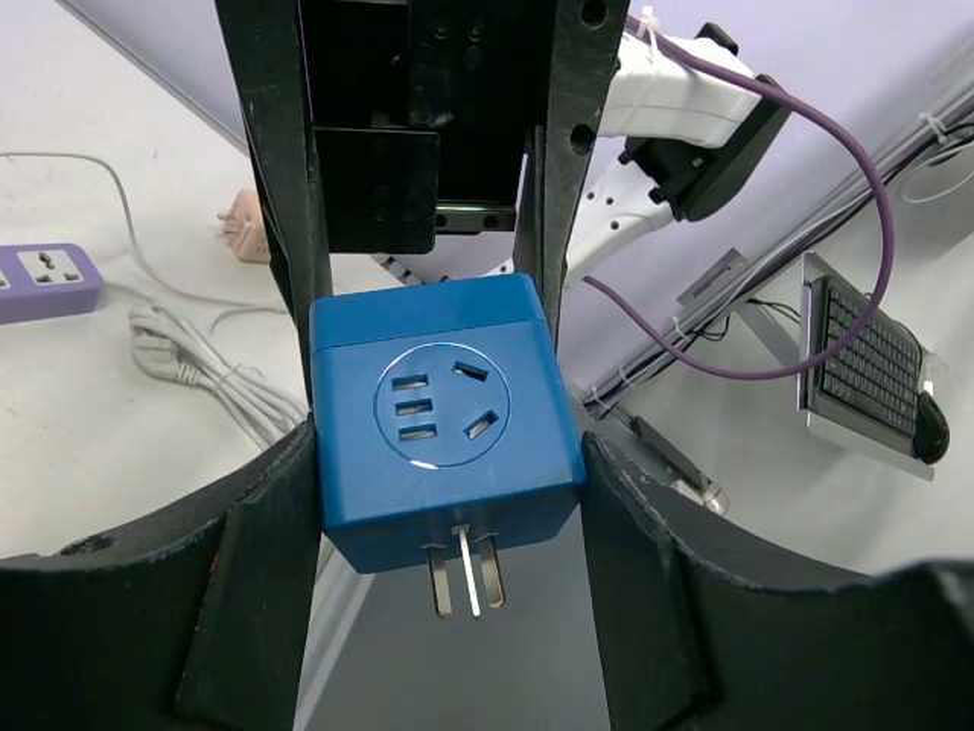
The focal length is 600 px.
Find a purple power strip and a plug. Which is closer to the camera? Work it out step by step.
Purple power strip: pixel (49, 280), depth ≈ 44.6 cm
Plug: pixel (451, 453), depth ≈ 13.0 cm
Depths: 13.0 < 44.6
Answer: plug
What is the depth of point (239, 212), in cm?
62.1
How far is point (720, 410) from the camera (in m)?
1.01
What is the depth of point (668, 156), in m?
0.48
